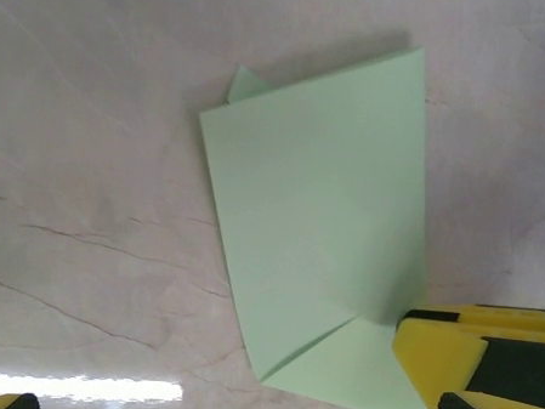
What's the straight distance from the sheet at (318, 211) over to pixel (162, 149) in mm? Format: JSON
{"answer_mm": 65}
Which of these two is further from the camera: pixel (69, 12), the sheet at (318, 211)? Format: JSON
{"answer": "sheet at (318, 211)"}
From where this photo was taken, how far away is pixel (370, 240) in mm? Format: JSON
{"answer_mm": 194}
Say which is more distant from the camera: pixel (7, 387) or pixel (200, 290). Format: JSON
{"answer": "pixel (200, 290)"}
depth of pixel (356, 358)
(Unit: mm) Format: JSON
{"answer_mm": 205}
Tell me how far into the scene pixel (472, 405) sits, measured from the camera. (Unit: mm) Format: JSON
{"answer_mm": 81}
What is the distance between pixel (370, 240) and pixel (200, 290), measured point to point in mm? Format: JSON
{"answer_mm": 76}
